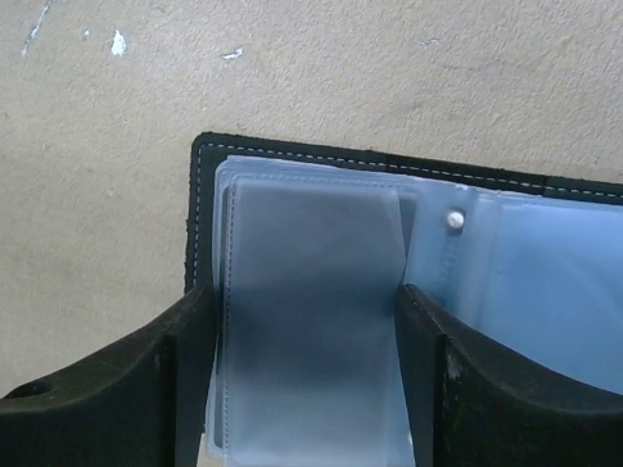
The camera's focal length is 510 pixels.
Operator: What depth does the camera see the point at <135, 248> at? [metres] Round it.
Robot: 0.17 m.
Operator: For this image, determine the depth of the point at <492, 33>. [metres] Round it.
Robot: 0.13 m.
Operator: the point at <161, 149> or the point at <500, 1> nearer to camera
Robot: The point at <500, 1>.
